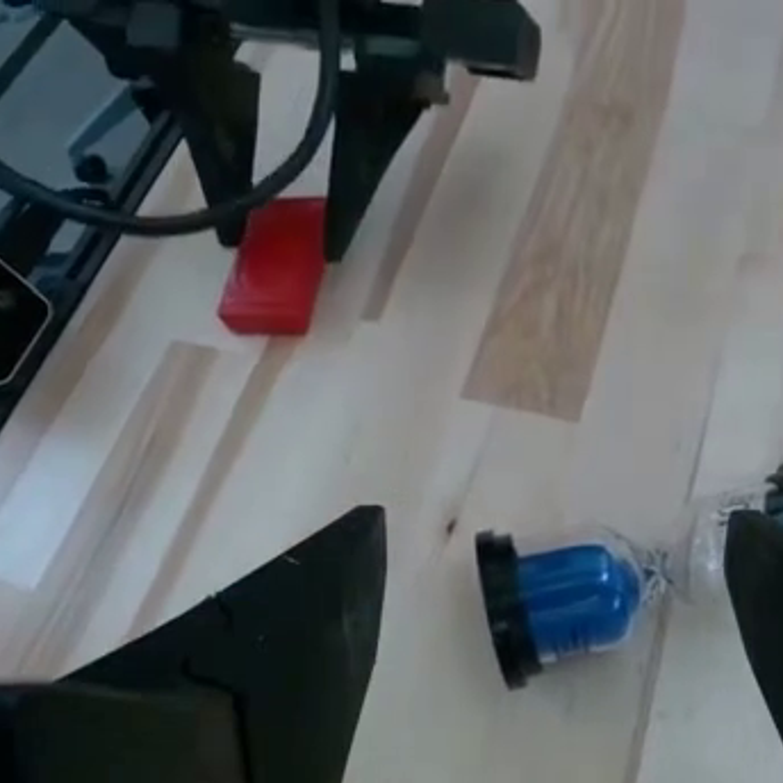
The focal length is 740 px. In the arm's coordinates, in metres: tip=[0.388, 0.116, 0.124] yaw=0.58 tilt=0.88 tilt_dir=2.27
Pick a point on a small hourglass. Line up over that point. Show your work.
Small hourglass: pixel (636, 586)
Going straight down, the gripper lands at: (583, 684)
Offset right in the image ≈ 0.017 m
Offset up in the image ≈ 0.022 m
Image right, in the arm's axes = (cos(yaw), sin(yaw)) = (cos(0.58), sin(0.58)) = (0.836, 0.548)
Image up, in the arm's axes = (-sin(yaw), cos(yaw)) = (-0.548, 0.836)
Move = offset right × image right + offset up × image up = 0.017 × (0.836, 0.548) + 0.022 × (-0.548, 0.836) = (0.002, 0.028) m
Target = tip + move = (0.388, 0.116) + (0.002, 0.028) = (0.390, 0.144) m
Length of the move = √(0.002² + 0.028²) = 0.028 m
Lined up to begin with (within 0.02 m)? 0.028 ≥ 0.02, so no
